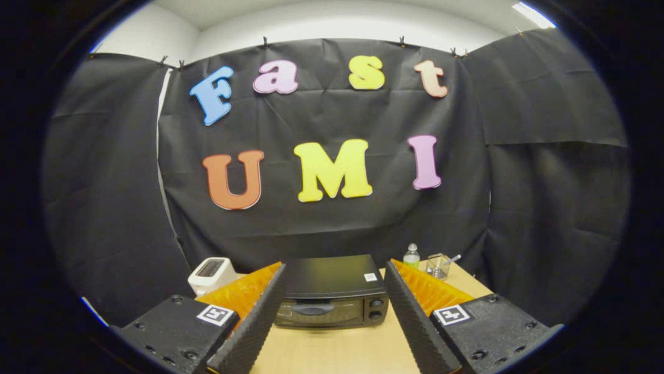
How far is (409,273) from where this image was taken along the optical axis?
114 millimetres

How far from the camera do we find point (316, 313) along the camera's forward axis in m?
0.36

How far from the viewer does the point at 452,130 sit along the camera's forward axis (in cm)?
83.1

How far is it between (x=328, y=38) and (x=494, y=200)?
1367mm

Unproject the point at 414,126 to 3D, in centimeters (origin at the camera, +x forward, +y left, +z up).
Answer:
(82.5, -37.8, 32.0)

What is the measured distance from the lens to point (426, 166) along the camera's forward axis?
2.737ft

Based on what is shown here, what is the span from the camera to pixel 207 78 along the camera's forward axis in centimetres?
72.2

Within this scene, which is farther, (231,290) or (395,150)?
(395,150)

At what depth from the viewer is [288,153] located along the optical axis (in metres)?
0.80

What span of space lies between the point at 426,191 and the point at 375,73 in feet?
2.26

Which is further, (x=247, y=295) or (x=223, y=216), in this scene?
(x=223, y=216)

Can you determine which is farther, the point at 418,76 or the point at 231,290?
the point at 418,76

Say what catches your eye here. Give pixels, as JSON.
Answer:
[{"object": "clear glass container", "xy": [439, 265]}]

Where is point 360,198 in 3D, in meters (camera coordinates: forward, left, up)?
(0.829, -0.119, -0.055)

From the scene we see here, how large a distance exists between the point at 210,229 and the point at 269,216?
12.42 inches

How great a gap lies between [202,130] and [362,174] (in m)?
0.78

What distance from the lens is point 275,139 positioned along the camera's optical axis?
79.0 centimetres

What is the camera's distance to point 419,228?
2.812 ft
